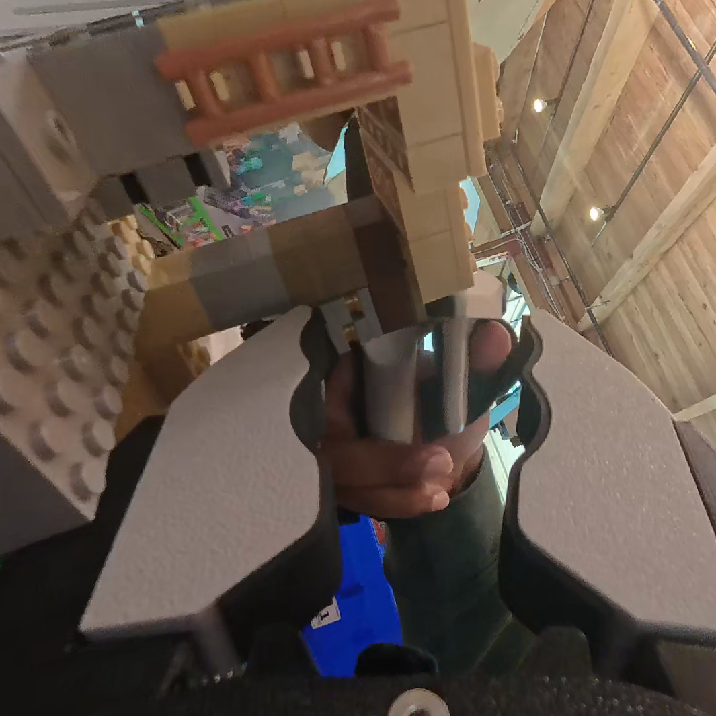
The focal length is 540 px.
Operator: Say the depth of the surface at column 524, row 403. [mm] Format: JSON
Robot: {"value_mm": 100}
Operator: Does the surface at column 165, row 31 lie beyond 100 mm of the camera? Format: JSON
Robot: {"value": false}
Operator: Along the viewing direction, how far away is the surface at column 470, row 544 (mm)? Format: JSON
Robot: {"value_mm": 297}
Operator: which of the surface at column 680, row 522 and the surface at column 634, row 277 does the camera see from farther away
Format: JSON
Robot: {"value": "surface at column 634, row 277"}
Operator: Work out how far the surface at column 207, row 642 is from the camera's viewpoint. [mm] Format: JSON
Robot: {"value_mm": 65}
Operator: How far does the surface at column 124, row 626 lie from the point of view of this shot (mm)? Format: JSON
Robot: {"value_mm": 65}
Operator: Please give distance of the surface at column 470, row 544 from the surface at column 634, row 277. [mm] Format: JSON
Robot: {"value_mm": 4626}
